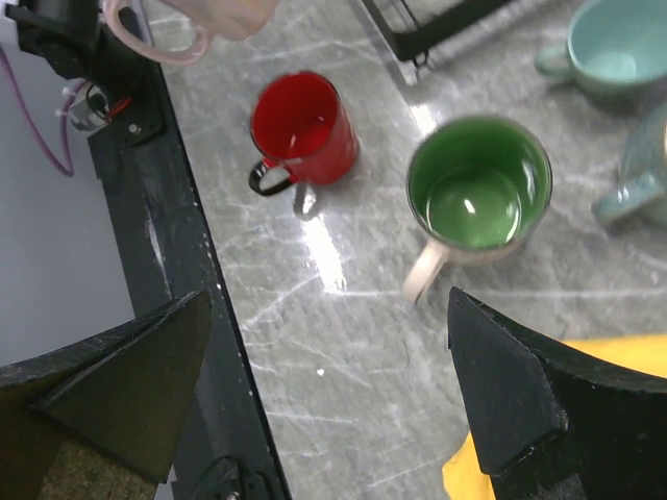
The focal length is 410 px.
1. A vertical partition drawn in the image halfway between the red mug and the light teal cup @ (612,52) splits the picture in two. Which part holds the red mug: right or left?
left
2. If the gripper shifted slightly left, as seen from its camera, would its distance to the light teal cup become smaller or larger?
larger
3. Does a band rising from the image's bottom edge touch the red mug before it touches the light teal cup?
yes
